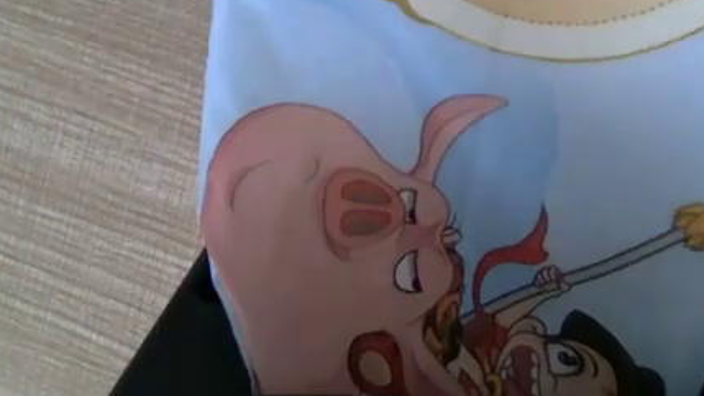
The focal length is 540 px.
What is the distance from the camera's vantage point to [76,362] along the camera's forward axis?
201 millimetres

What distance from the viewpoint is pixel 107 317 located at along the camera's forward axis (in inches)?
7.76

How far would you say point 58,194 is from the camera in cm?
20.1

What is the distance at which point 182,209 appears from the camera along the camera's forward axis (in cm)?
18.8
